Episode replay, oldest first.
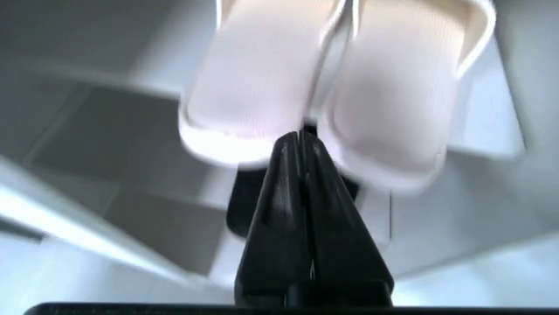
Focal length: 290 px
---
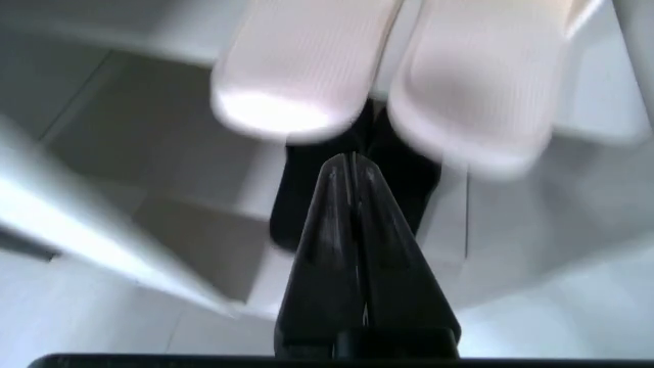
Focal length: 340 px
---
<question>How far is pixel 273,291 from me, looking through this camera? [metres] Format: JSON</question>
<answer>{"value_m": 0.565}</answer>
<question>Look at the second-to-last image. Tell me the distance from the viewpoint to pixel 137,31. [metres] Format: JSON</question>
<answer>{"value_m": 0.220}</answer>
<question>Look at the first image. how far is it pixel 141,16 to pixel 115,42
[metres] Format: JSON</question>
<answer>{"value_m": 0.029}</answer>
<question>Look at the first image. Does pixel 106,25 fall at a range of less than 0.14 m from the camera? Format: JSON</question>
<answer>{"value": false}</answer>
